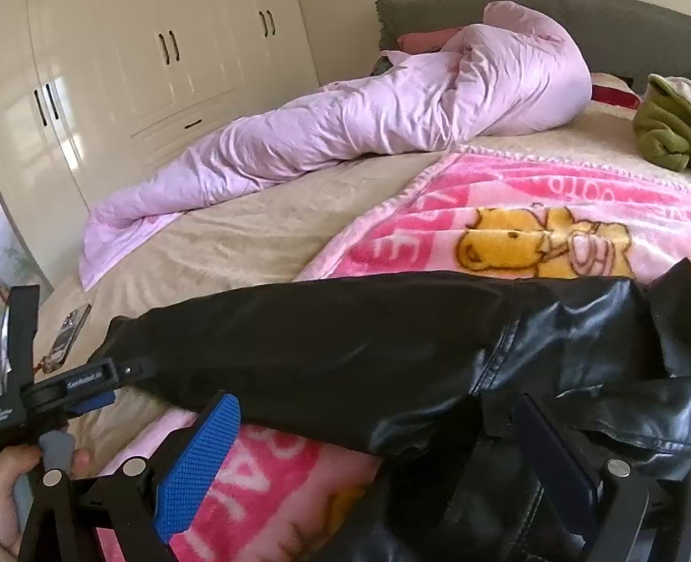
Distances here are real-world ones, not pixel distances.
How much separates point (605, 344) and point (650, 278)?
0.141 m

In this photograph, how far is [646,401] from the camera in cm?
12.8

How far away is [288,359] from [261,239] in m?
0.301

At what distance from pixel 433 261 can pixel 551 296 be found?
143 millimetres

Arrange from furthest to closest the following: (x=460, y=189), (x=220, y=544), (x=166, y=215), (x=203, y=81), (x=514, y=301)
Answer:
(x=203, y=81) > (x=166, y=215) > (x=460, y=189) > (x=514, y=301) > (x=220, y=544)

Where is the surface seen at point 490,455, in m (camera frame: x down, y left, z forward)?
(0.086, -0.071, 0.142)

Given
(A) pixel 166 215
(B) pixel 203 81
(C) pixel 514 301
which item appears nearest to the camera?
(C) pixel 514 301

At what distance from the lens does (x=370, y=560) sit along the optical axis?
128 millimetres

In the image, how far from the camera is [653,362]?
164 millimetres

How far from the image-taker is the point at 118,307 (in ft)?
1.514

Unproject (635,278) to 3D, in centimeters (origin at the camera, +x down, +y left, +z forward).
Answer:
(-0.8, -28.8, 24.7)

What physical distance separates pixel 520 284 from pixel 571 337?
6.0cm

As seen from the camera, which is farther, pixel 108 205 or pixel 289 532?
pixel 108 205

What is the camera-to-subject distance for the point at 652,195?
349 millimetres

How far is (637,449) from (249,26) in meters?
2.634

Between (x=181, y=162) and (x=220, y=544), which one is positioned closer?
(x=220, y=544)

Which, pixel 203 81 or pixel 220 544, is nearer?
pixel 220 544

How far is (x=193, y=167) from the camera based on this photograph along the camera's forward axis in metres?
0.707

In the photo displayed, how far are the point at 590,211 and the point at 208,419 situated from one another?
1.489ft

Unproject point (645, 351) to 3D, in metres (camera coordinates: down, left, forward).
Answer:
(0.049, -0.220, 0.173)

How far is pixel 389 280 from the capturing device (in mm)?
296

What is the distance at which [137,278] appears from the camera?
20.65 inches

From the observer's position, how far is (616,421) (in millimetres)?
128
